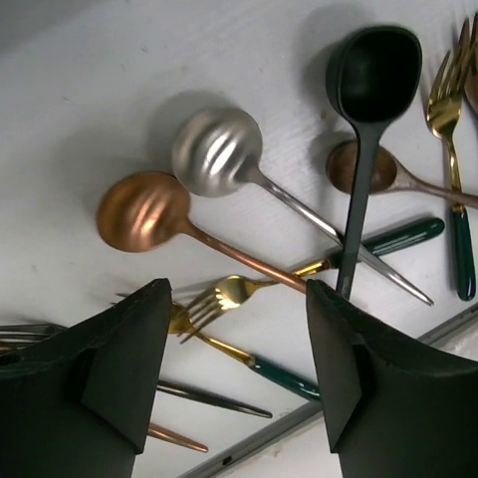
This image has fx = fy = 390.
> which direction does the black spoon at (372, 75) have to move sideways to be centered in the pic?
left
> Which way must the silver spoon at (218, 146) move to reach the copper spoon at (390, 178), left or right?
right
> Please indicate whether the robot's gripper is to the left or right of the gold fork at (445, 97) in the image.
left
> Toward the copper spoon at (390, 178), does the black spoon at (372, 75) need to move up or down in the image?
down
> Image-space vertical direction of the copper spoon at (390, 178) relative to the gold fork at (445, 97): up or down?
down
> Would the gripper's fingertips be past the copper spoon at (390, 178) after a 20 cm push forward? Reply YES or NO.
YES
